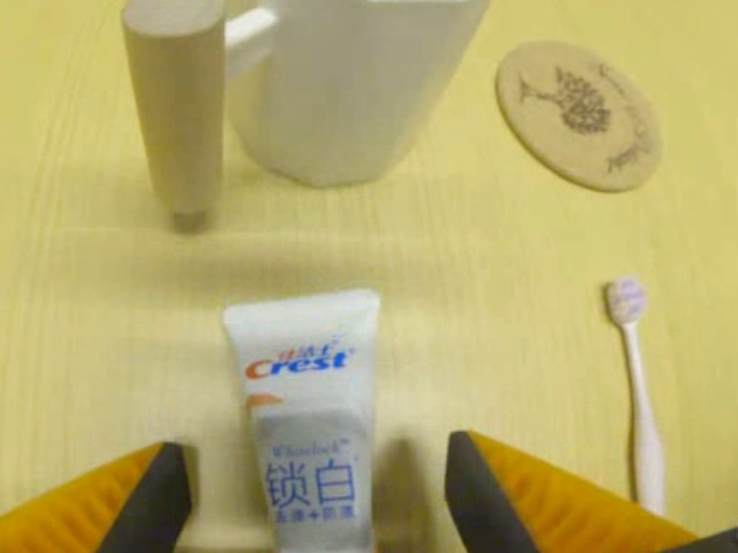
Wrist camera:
- the point at <240, 108> distance to camera: 0.19m
- 3D dist the point at <408, 235> to the point at <119, 74>: 0.15m
- the point at <55, 103> / the point at <598, 456> distance: 0.29m
- lens-to-point at <119, 74> distance: 0.21m
- camera depth of the point at <134, 213>: 0.19m
